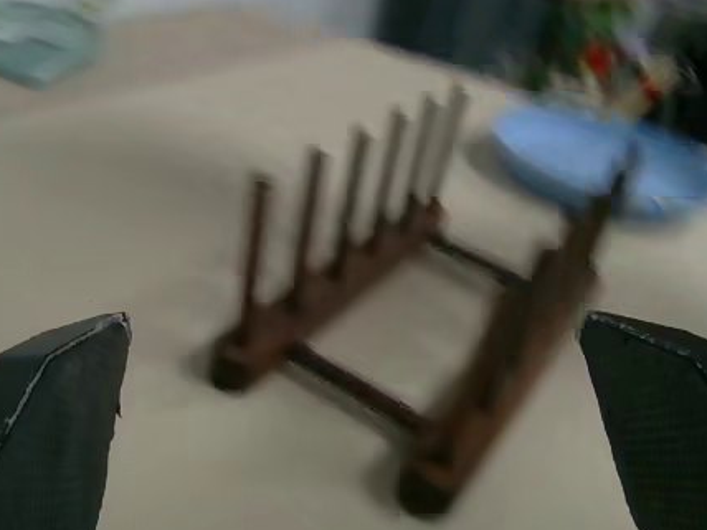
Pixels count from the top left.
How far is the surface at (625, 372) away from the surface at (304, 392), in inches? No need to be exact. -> About 8 in
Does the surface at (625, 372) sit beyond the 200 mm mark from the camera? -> No
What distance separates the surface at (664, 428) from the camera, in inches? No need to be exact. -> About 3 in
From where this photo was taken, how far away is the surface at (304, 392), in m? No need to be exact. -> About 0.28 m
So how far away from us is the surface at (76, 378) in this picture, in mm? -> About 79 mm
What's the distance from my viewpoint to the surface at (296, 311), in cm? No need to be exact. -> About 30 cm
